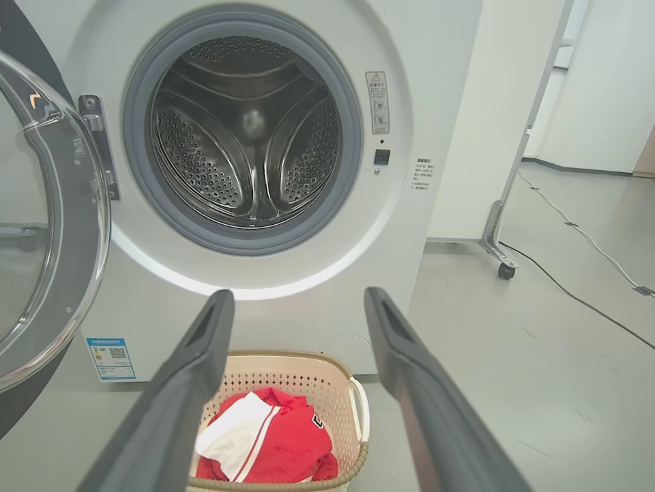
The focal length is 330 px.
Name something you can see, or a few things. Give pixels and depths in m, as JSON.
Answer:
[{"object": "dimpled steel drum", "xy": [252, 136], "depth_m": 0.549}]

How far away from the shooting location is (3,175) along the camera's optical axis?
0.938 feet

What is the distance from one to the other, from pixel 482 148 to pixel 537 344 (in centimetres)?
65.9

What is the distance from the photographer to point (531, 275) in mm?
1272

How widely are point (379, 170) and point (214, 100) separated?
282 mm

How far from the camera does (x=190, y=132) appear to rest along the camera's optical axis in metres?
0.527

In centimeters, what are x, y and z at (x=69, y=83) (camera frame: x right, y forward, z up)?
(-32.8, 38.9, 21.0)

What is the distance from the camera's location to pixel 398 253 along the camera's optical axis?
22.90 inches

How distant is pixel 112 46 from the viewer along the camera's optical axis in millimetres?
391

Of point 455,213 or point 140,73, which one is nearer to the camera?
point 140,73

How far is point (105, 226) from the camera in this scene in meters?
0.331

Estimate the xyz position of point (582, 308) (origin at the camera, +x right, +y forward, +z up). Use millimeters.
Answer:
(811, 1101, -200)

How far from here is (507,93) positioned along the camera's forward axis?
1.125 meters

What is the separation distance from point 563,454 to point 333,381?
1.460 ft

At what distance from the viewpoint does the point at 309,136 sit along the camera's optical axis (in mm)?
520

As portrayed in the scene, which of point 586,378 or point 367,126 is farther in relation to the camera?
point 586,378

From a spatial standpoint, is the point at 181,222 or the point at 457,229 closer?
the point at 181,222

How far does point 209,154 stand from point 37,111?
10.58 inches
